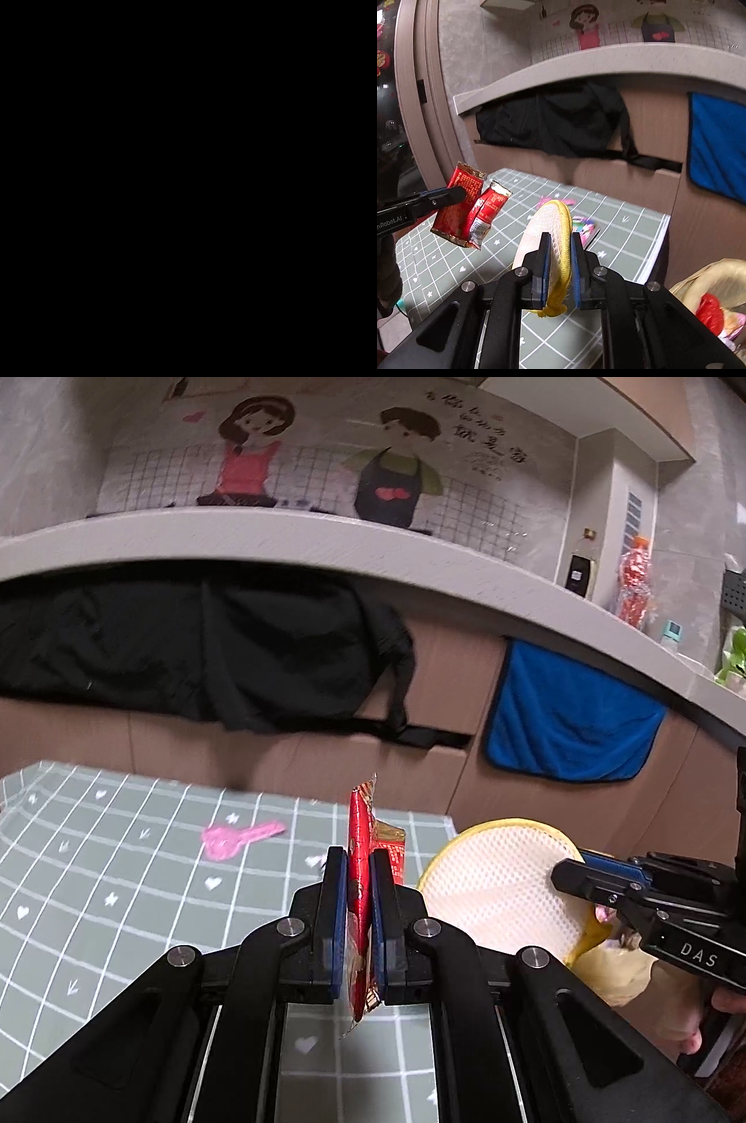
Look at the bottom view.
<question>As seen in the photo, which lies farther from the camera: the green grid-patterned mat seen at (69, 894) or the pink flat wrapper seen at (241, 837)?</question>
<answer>the pink flat wrapper</answer>
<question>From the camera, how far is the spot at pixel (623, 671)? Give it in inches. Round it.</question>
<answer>17 inches</answer>
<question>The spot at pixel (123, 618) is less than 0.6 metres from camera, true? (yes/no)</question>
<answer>yes</answer>
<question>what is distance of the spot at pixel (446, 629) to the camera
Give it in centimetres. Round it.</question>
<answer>37 centimetres</answer>
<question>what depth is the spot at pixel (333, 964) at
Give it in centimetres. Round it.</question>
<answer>7 centimetres</answer>
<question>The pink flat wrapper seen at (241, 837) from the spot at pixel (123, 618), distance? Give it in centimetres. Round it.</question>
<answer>28 centimetres</answer>
